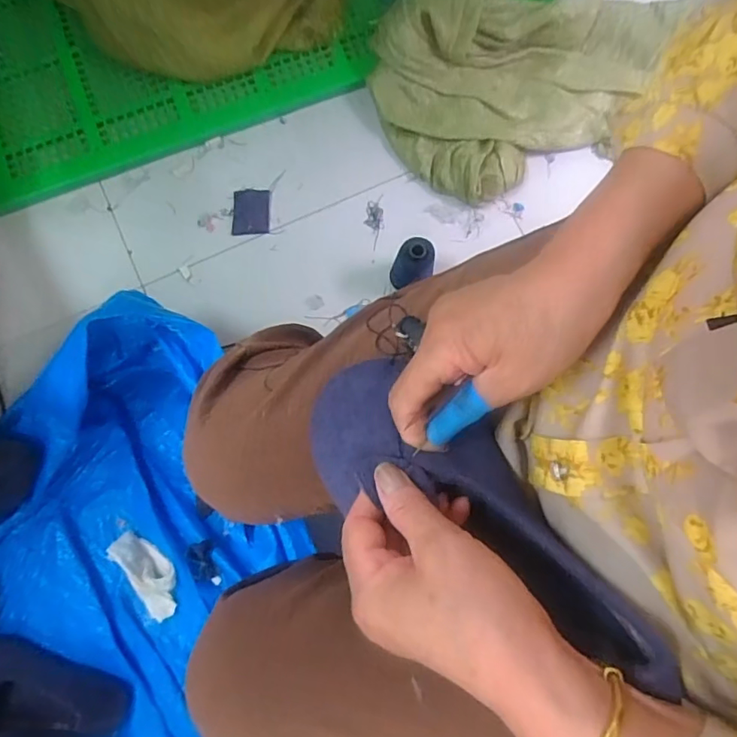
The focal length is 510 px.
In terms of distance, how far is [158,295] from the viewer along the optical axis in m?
0.850

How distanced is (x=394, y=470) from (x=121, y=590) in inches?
26.22

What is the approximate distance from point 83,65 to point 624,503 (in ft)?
3.500

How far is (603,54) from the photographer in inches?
35.97

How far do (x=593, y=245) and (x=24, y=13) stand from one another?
1.124m

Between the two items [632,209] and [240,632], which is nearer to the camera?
[632,209]

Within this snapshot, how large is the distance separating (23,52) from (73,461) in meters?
0.718

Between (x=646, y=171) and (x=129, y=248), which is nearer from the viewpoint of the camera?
(x=646, y=171)

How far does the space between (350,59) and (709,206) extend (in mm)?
853

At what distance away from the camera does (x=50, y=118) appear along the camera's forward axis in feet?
2.897

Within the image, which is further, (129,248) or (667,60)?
(129,248)

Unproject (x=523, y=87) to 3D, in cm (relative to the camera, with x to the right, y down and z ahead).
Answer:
(26.9, -48.9, 89.6)

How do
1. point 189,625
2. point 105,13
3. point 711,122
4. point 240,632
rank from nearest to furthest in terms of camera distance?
point 711,122 < point 240,632 < point 189,625 < point 105,13

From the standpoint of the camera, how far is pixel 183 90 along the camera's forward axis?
2.925 ft

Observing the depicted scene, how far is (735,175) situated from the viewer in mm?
250

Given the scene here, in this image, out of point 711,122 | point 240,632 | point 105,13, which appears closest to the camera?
point 711,122

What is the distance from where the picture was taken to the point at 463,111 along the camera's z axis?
2.810ft

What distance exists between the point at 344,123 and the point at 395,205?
0.173 meters

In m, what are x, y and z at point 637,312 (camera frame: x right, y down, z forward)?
(0.135, -0.028, 0.259)

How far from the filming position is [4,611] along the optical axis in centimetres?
74.3

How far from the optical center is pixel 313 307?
84.2cm

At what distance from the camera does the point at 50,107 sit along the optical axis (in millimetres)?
885

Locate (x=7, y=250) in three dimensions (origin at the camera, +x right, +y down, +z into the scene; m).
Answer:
(-0.601, -0.197, 0.856)
